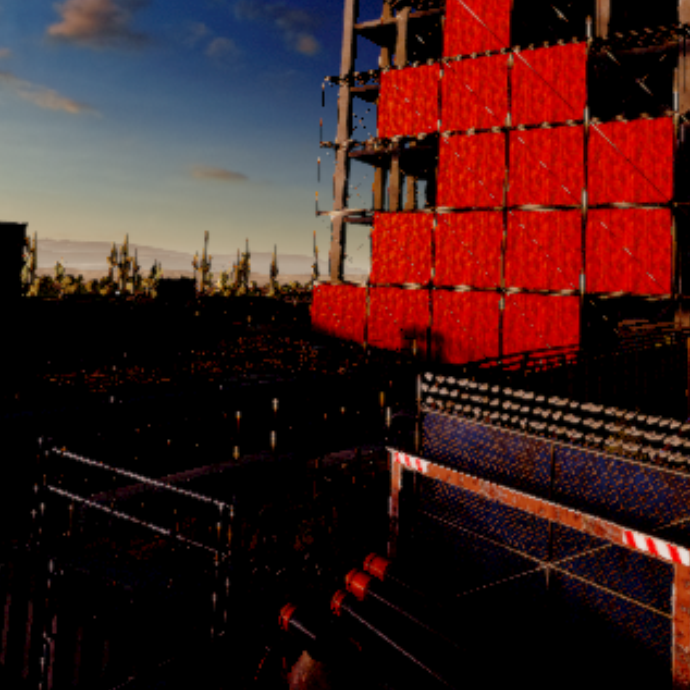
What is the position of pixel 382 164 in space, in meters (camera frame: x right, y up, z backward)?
(2.55, 11.67, -43.37)

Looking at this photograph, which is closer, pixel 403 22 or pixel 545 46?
pixel 545 46

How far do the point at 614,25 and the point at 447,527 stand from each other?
35.7 m

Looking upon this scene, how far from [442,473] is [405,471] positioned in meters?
5.48

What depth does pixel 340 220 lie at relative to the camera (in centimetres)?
4160

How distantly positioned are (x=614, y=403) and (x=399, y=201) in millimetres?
25639

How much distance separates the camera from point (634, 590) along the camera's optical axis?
6.05 meters

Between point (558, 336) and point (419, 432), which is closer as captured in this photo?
point (419, 432)

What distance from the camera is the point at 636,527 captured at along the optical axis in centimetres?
557

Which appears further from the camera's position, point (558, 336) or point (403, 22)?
point (403, 22)

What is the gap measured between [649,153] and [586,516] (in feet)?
88.9

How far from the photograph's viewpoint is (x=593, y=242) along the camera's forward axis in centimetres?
3034

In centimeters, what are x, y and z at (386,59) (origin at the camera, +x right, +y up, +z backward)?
(286, 1894, -4375)

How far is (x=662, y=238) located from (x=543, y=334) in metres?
7.02

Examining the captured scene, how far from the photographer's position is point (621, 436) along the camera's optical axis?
15.7 meters

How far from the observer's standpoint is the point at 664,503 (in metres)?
5.76

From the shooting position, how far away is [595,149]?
29.9 metres

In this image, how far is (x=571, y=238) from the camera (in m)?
31.0

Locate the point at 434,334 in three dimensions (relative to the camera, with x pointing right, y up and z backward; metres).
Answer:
(4.78, 0.71, -35.76)

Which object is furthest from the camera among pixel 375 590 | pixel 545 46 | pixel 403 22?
pixel 403 22

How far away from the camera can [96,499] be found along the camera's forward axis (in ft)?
35.8

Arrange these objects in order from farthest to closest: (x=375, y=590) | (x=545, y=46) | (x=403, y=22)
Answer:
(x=403, y=22), (x=545, y=46), (x=375, y=590)

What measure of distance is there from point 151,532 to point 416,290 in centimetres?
2669
